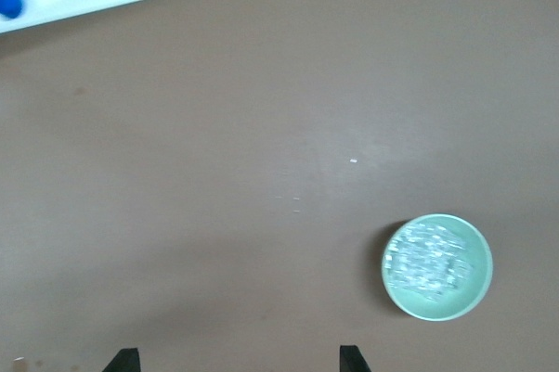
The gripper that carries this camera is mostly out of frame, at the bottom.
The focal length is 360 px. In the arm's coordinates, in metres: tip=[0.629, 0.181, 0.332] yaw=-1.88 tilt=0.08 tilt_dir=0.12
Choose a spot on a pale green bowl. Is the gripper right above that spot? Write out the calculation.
Pale green bowl: pixel (457, 301)
Going straight down, the gripper lands at: (262, 256)
Gap right in the image ≈ 0.254 m
Gap up in the image ≈ -0.056 m
Image right, in the arm's axes = (cos(yaw), sin(yaw)) = (cos(-1.88), sin(-1.88)) = (-0.304, -0.953)
Image up, in the arm's axes = (-sin(yaw), cos(yaw)) = (0.953, -0.304)
Move = gap right × image right + gap up × image up = 0.254 × (-0.304, -0.953) + (-0.056) × (0.953, -0.304) = (-0.131, -0.225) m
Goal = tip + move = (0.629, 0.181) + (-0.131, -0.225) = (0.498, -0.044) m
Distance to move = √((-0.131)² + (-0.225)²) = 0.260 m
Lined up (within 0.02 m)? 0.260 ≥ 0.02, so no
